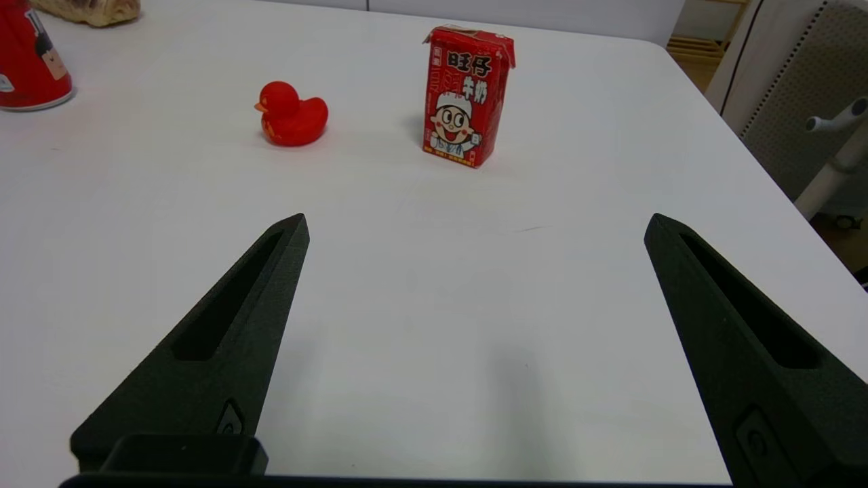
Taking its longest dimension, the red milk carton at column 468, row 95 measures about 9.1 cm.
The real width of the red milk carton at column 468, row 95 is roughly 5.6 cm.
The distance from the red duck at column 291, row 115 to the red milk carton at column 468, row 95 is 13.3 cm.
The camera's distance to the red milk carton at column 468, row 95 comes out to 30.5 cm.
